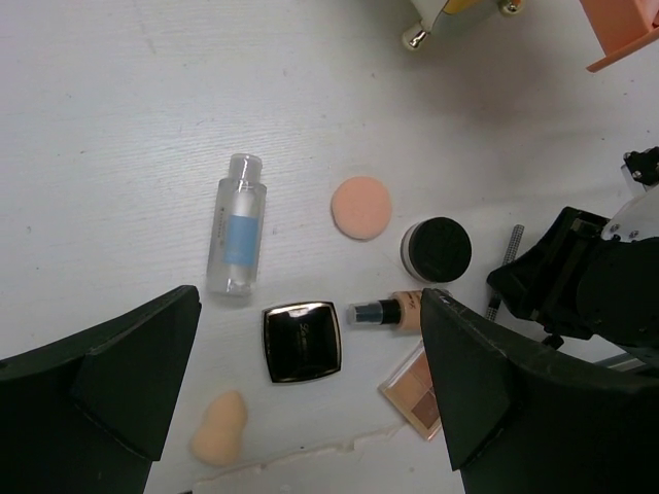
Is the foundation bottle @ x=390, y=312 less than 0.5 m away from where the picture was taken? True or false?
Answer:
true
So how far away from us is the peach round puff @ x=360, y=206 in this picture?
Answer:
0.385 m
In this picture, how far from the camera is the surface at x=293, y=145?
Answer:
0.379 m
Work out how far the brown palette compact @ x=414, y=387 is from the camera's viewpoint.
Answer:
0.380 m
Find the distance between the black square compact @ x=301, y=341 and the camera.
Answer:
0.347 m
